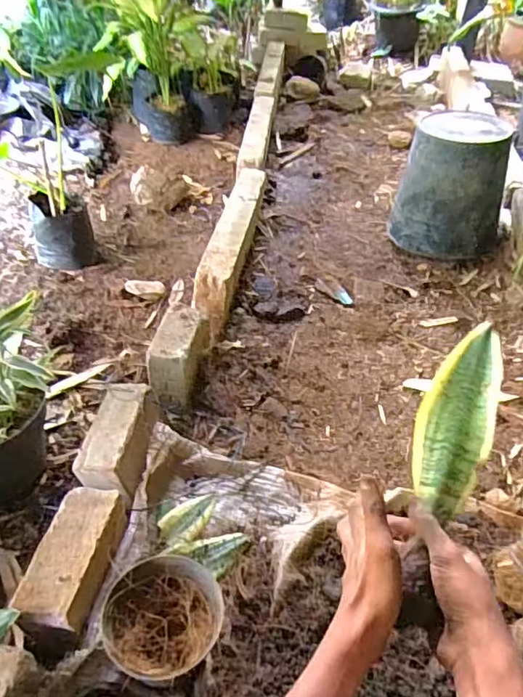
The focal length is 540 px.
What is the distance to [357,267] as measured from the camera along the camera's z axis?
1488 mm

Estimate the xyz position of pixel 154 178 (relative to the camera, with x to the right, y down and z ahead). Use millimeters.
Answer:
(-331, -524, 1652)

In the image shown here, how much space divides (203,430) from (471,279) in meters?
0.895

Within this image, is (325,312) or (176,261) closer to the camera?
(325,312)

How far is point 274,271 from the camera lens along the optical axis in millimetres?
1464

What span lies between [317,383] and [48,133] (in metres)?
1.253

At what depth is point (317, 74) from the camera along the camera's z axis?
249.5cm

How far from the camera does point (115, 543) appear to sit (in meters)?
0.768

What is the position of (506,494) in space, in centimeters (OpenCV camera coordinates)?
(42.5, 25.4, 92.7)

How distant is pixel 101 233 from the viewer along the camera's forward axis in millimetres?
1564

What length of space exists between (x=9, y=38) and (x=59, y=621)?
195.6cm

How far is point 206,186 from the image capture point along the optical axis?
1.892 meters

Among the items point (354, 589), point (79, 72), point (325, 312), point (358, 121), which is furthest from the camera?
point (358, 121)

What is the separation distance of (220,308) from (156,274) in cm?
32.5

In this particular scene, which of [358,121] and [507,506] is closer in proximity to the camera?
[507,506]

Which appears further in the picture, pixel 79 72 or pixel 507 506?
pixel 79 72

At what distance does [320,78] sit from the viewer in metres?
2.487

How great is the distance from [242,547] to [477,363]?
50.1cm

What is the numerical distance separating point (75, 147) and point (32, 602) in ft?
5.307

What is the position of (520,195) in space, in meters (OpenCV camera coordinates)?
(0.754, -0.445, 1.557)

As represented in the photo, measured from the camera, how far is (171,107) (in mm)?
2036

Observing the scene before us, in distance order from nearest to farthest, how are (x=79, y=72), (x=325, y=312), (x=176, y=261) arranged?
1. (x=325, y=312)
2. (x=176, y=261)
3. (x=79, y=72)

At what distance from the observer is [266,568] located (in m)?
0.818
